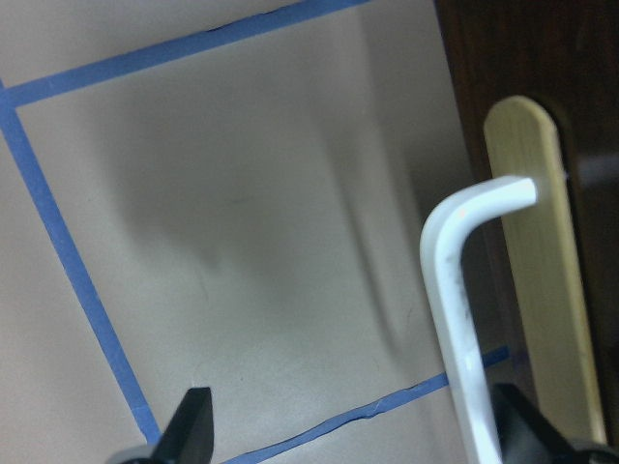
In gripper coordinates, the offset from the fingertips to the white bent rod at pixel (450, 271) is 35 millimetres to the right, 45 millimetres up and 2 millimetres back.
